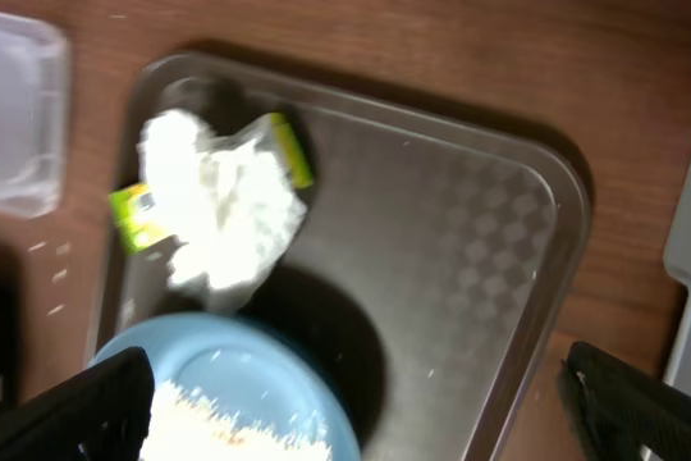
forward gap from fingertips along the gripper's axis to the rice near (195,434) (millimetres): 150
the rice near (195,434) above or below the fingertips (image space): below
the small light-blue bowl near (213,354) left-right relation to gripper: left
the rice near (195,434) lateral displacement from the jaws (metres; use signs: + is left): 0.12
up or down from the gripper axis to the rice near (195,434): down
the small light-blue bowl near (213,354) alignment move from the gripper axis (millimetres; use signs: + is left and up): (101, -139)
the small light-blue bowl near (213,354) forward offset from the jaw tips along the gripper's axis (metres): 0.17
